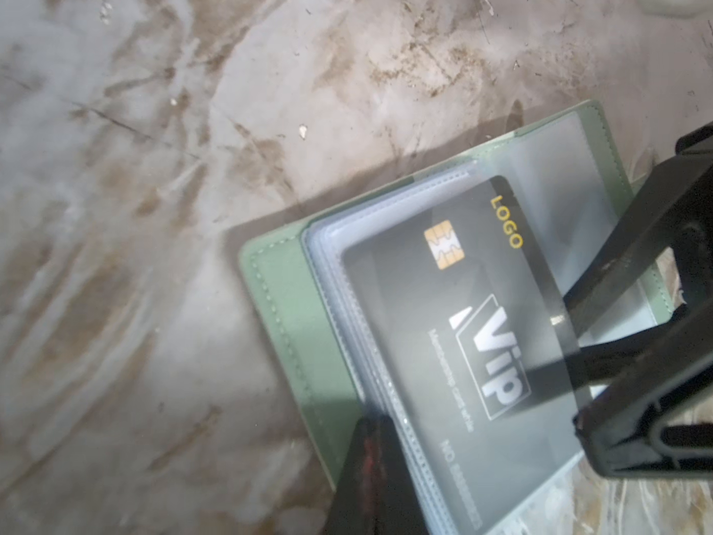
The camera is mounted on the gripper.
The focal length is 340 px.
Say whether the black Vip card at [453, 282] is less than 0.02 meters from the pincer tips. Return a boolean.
false
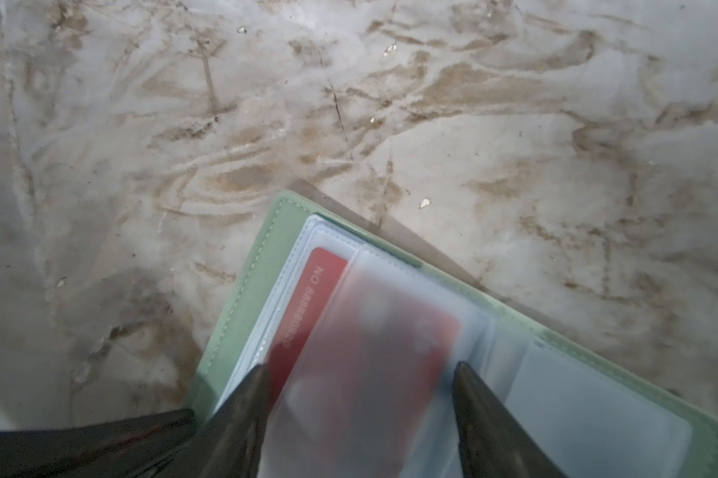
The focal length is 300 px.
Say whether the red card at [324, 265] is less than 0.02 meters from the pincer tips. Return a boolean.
false
